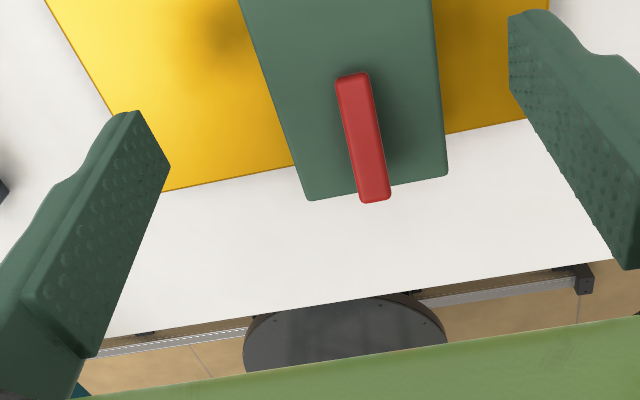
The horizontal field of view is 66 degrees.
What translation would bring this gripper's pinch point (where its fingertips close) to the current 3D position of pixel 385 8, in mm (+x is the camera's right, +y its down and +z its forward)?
(17, -21, -13)

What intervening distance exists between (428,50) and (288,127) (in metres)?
0.05

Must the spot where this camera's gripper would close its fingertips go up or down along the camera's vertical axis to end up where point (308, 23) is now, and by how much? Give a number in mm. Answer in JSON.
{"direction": "up", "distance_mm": 18}

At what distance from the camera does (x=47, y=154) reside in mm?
212

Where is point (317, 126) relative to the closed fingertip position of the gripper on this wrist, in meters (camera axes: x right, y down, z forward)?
(-0.001, 0.006, 0.010)

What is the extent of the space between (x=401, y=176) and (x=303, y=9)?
6.4 centimetres

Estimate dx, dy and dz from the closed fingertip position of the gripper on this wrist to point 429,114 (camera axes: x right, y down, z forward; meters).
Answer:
(0.033, 0.003, 0.008)

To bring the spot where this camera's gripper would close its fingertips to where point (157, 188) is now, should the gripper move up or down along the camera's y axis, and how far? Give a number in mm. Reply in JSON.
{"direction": "down", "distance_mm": 26}

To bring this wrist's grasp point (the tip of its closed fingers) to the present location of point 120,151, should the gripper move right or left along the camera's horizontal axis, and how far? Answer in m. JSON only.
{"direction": "left", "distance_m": 0.053}

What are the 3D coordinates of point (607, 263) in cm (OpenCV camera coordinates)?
(78.0, 17.2, 134.0)

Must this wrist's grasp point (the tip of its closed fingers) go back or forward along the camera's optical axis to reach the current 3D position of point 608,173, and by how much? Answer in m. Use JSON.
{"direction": "back", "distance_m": 0.059}

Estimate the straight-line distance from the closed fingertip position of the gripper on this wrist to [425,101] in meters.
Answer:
0.03

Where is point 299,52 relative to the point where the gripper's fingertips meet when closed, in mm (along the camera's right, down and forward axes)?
(-6, -12, -5)

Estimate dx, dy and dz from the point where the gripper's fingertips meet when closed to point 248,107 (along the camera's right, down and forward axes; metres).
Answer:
(-0.027, -0.005, 0.041)

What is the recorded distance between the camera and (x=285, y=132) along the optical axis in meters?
0.15

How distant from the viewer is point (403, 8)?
0.13m

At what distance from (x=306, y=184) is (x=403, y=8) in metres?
0.07

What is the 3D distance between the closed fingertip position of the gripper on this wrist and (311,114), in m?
0.009

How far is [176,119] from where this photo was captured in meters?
0.19

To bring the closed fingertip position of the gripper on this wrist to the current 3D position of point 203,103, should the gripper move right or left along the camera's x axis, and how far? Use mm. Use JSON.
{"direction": "left", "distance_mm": 44}
